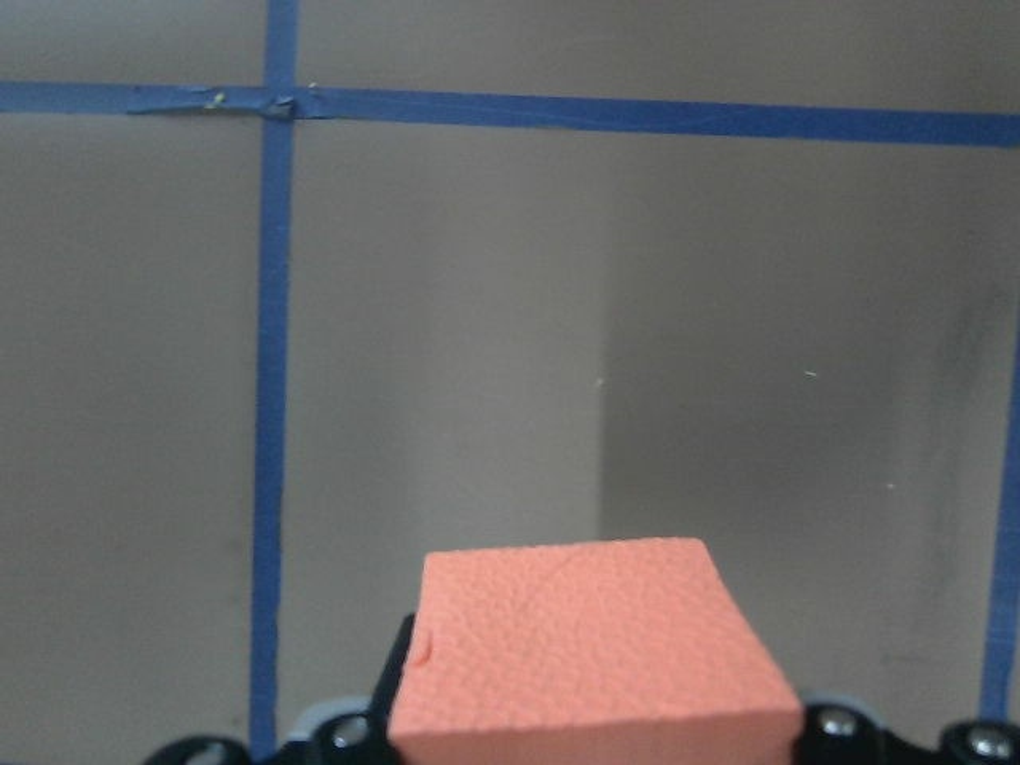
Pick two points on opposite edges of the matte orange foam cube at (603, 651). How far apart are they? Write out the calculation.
Real size ≈ 5.7 cm
Edges: (410, 651), (765, 651)
Apparent size = 765 - 410 = 355 px
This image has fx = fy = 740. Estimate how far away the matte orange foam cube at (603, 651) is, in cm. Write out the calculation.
Distance from the camera = focal length × real size / apparent size = 740 × 5.7 / 355 = 11.9 cm
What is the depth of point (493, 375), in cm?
24.1
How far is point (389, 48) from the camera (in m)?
0.235
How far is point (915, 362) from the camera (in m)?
0.233
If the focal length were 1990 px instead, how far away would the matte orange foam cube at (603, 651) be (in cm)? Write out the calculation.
Distance from the camera = focal length × real size / apparent size = 1990 × 5.7 / 355 = 32.0 cm
